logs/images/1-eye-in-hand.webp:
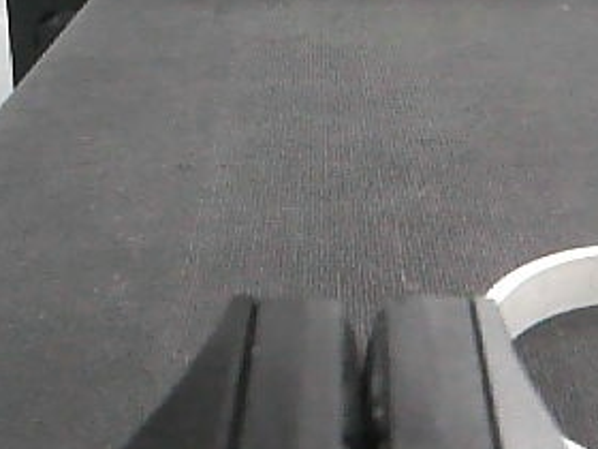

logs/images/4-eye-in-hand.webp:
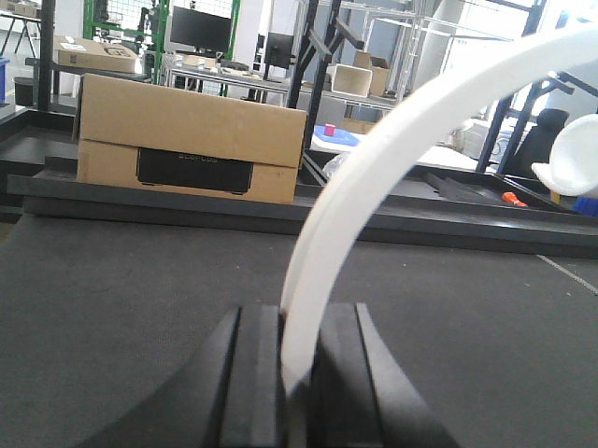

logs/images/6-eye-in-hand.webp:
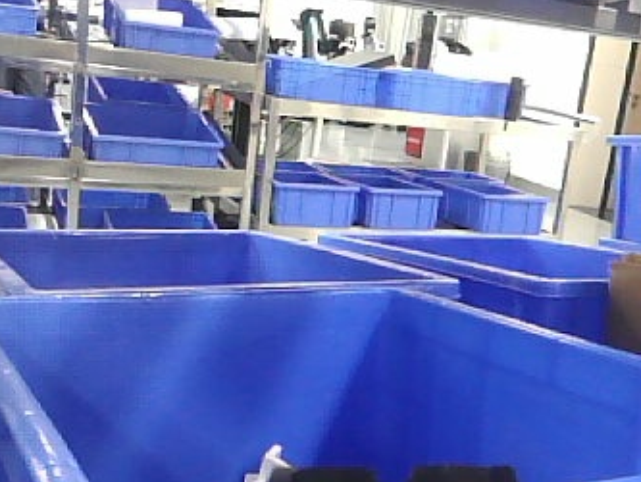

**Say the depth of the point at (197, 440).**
Seen from the camera, the point at (197, 440) lies at a depth of 0.663 meters.

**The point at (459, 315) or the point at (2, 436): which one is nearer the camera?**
Out of the point at (459, 315) and the point at (2, 436), closest to the camera is the point at (2, 436).

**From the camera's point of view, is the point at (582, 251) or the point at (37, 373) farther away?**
Checking the point at (37, 373) against the point at (582, 251), the farther from the camera turns out to be the point at (582, 251).

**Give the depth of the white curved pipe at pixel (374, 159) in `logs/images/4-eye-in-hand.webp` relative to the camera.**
The camera is separated from the white curved pipe at pixel (374, 159) in `logs/images/4-eye-in-hand.webp` by 0.090 meters.

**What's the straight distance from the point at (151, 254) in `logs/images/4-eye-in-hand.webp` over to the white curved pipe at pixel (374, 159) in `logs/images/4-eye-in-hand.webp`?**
The distance from the point at (151, 254) in `logs/images/4-eye-in-hand.webp` to the white curved pipe at pixel (374, 159) in `logs/images/4-eye-in-hand.webp` is 0.826 meters.

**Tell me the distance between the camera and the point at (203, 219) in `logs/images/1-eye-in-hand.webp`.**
From the lens, the point at (203, 219) in `logs/images/1-eye-in-hand.webp` is about 0.503 meters away.

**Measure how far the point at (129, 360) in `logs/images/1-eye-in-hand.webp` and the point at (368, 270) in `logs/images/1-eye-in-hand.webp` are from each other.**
From the point at (129, 360) in `logs/images/1-eye-in-hand.webp` to the point at (368, 270) in `logs/images/1-eye-in-hand.webp` it is 0.112 meters.

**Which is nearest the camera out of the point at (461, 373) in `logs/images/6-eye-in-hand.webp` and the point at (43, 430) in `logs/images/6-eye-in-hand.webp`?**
Depth-wise, of the point at (461, 373) in `logs/images/6-eye-in-hand.webp` and the point at (43, 430) in `logs/images/6-eye-in-hand.webp`, the nearer is the point at (43, 430) in `logs/images/6-eye-in-hand.webp`.

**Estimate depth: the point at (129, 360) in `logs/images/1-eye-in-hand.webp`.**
As far as I can tell, the point at (129, 360) in `logs/images/1-eye-in-hand.webp` is 0.404 meters from the camera.

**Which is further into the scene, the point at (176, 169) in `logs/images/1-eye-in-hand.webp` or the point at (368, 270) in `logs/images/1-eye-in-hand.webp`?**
Comparing how far the point at (176, 169) in `logs/images/1-eye-in-hand.webp` and the point at (368, 270) in `logs/images/1-eye-in-hand.webp` are from the camera, the farther is the point at (176, 169) in `logs/images/1-eye-in-hand.webp`.

